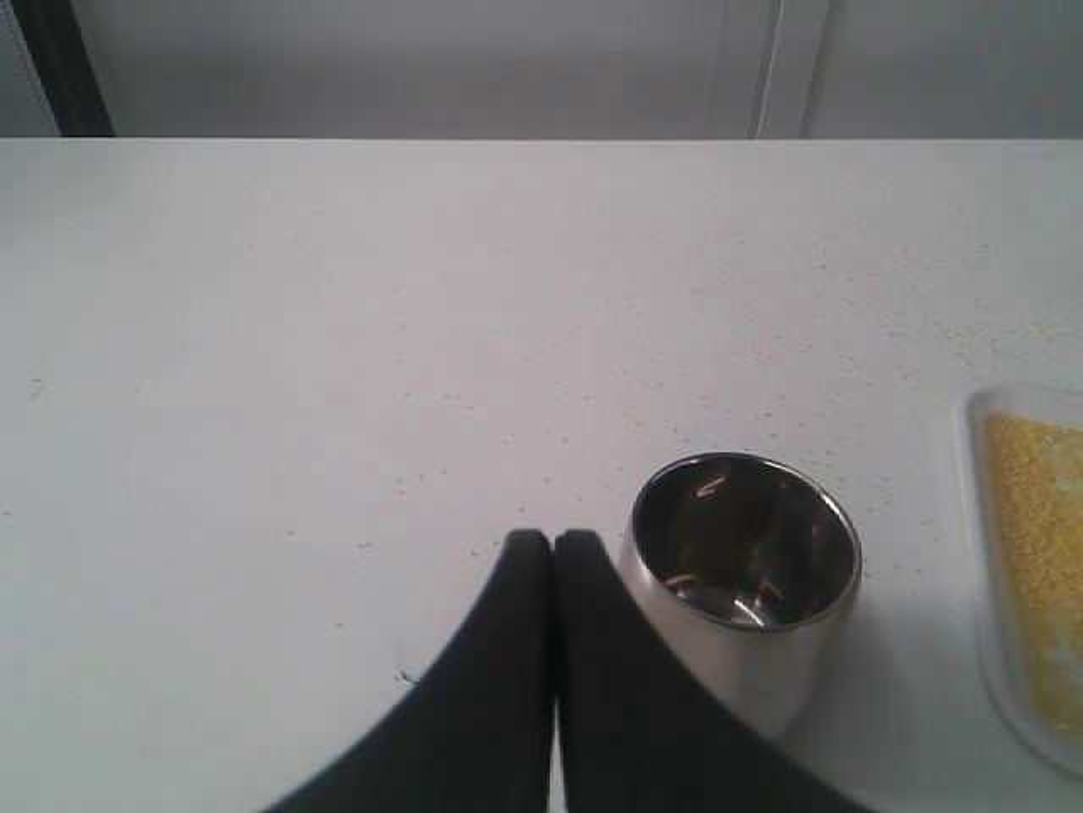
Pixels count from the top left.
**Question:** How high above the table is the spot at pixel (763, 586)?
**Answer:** Approx. 2.4 centimeters.

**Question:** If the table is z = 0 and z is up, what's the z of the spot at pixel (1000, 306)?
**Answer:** Approx. 0.0 centimeters.

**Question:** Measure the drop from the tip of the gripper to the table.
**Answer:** Approx. 15.8 centimeters.

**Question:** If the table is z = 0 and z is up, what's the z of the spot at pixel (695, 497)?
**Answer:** Approx. 5.4 centimeters.

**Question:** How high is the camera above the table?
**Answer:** Approx. 25.6 centimeters.

